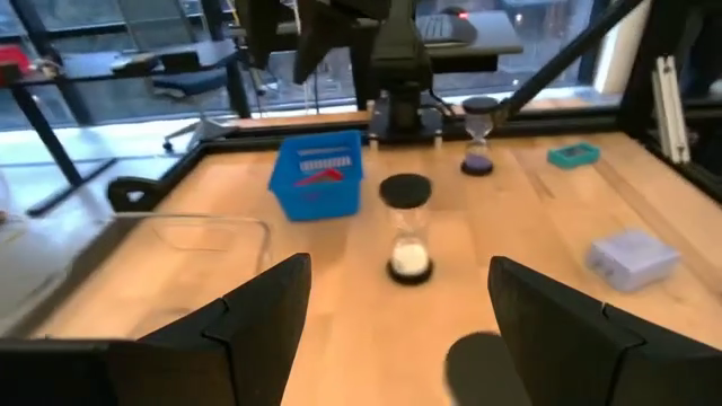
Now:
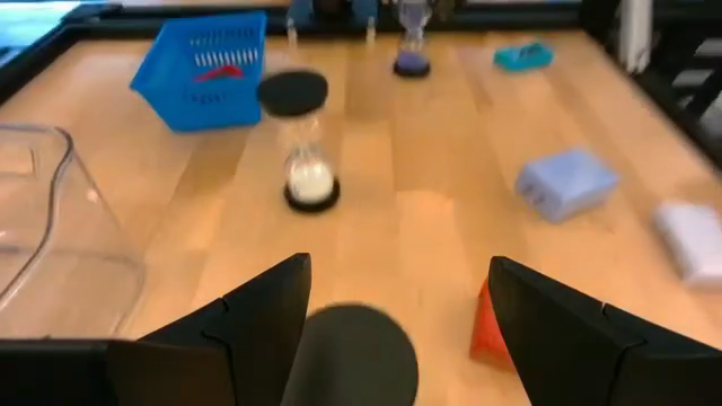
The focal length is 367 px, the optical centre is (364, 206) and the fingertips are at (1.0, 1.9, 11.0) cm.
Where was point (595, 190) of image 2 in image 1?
[658, 264]
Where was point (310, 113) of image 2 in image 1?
[421, 205]
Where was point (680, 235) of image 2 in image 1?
out of view
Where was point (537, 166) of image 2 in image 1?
[603, 245]
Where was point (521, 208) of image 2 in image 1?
[593, 280]
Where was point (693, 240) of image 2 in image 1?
out of view
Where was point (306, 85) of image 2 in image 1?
[415, 185]
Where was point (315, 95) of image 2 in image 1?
[423, 192]
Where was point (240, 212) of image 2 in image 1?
[353, 284]
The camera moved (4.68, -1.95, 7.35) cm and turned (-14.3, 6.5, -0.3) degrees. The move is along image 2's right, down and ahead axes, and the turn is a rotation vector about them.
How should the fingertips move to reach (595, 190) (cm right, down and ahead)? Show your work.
Same point in image 1: (658, 264)
Lens distortion: small, but the parallax is too slight for a reliable depth
Depth ≈ 27.0 cm
Right of the camera ≈ 17.2 cm
Down from the camera ≈ -1.3 cm
Offset = (right, down, depth) − fingertips = (17.2, -1.3, 27.0) − (1.0, 1.9, 11.0) = (16.2, -3.2, 16.0) cm
Between the fingers? no
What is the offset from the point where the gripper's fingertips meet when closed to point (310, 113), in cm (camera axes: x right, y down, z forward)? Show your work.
Same point in image 1: (421, 205)
Lens distortion: small
With the camera's turn undone = (421, 205) rotated by (14.3, -6.5, 0.3) degrees = (380, 112)
Parallax in x = 380 − 310 = 70 px
Pixels from centre = 380 − 364 = 16 px
Depth = (focal length × move right − pixels from centre × move ahead) ÷ parallax = (367 × 4.68 − 16 × 7.35) ÷ 70 = (1717.56 − 117.6) ÷ 70 = 1599.96 ÷ 70 = 22.9 cm
Right of the camera = (x − centre x) × depth ÷ focal length = (310 − 364) × 22.9 ÷ 367 = -3.4 cm
Down from the camera = (y − centre y) × depth ÷ focal length = (113 − 206) × 22.9 ÷ 367 = -5.8 cm
Offset = (right, down, depth) − fingertips = (-3.4, -5.8, 22.9) − (1.0, 1.9, 11.0) = (-4.4, -7.7, 11.9) cm
Between the fingers? no
